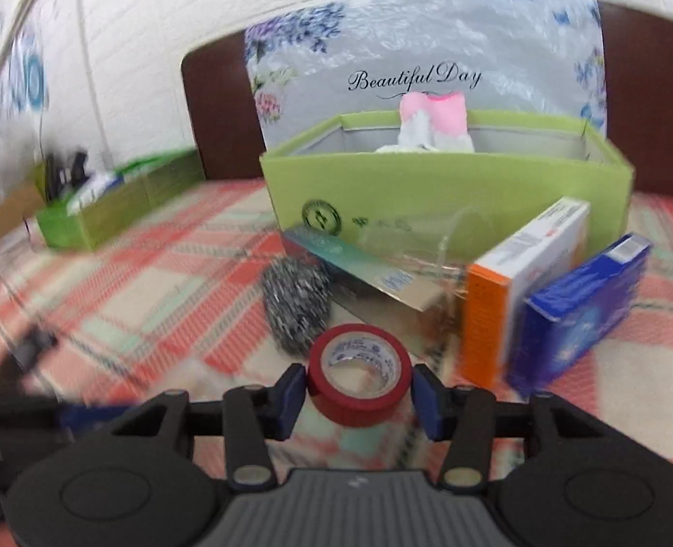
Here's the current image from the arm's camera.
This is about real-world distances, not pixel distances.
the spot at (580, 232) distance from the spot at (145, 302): 34.6 centimetres
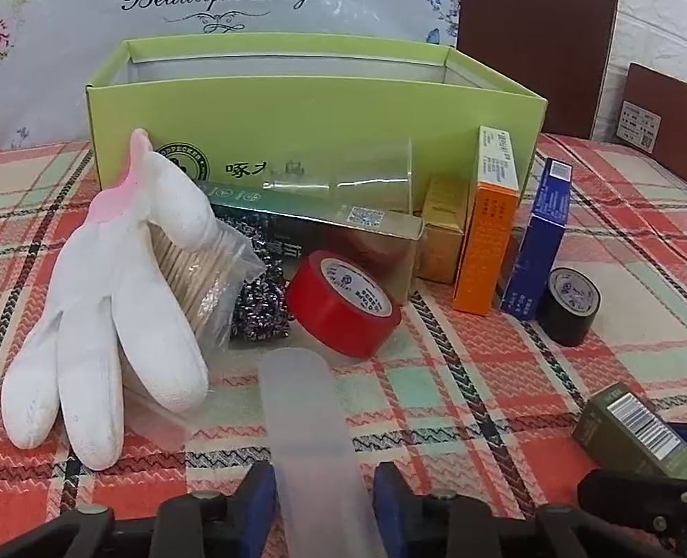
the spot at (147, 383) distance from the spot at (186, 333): 2.2 centimetres
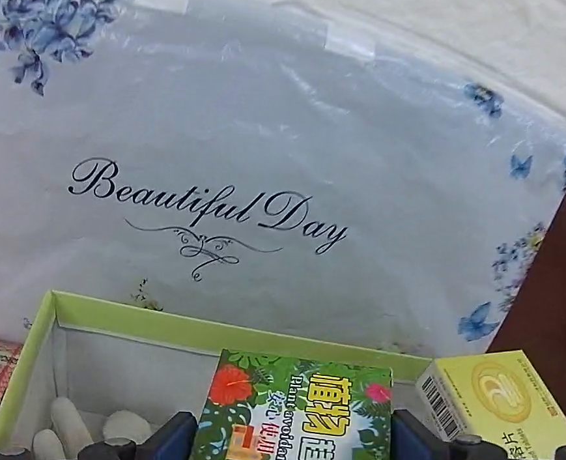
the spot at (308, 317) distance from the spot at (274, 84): 15.7 centimetres
